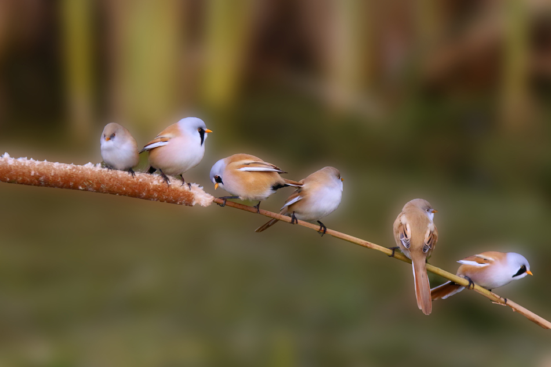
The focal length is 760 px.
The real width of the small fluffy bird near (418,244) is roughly 5.9 centimeters.
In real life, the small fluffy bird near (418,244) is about 15.3 centimeters long.
